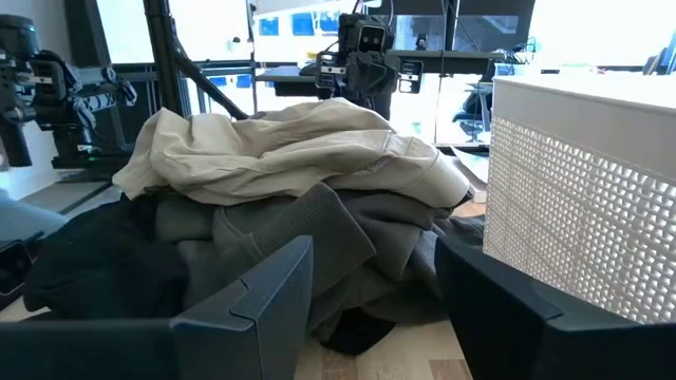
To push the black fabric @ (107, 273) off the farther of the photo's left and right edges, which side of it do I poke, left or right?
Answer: left
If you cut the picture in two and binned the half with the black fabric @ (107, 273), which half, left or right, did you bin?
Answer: left
